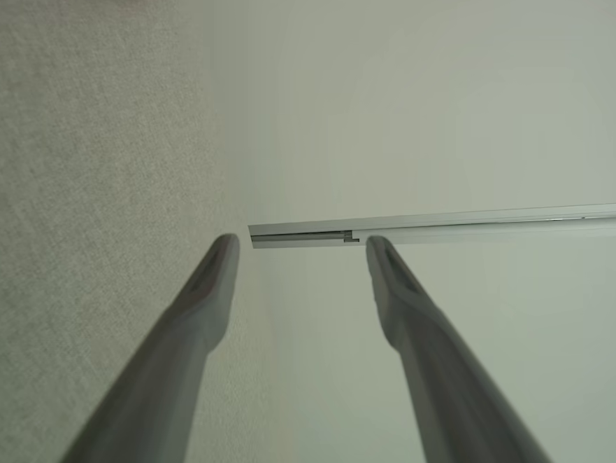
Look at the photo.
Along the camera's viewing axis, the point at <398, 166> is 69.1 cm out.
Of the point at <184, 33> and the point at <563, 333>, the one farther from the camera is the point at <563, 333>.
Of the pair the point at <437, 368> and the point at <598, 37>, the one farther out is the point at <598, 37>.
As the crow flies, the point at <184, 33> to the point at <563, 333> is 103.2 cm.
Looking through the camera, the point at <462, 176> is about 68.7 cm away.
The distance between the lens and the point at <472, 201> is 71.0 cm.
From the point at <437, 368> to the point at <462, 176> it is 69.6 cm.
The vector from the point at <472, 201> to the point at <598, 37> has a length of 35.0 cm.
